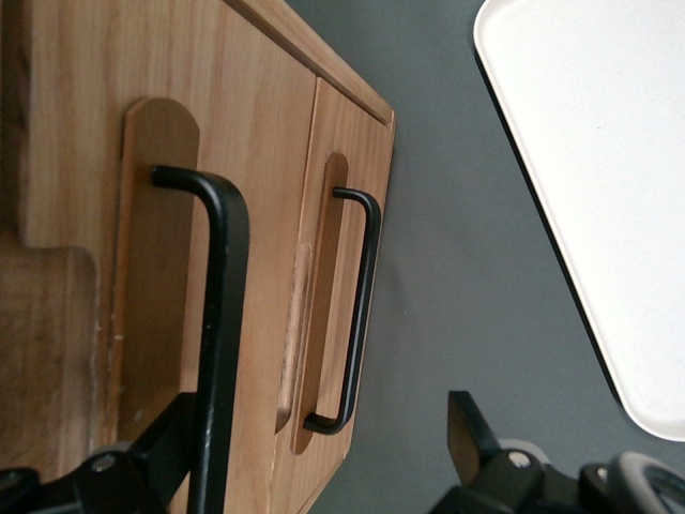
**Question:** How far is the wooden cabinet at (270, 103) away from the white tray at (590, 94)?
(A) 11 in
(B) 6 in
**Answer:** A

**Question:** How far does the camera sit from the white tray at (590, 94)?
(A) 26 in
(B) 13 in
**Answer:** B

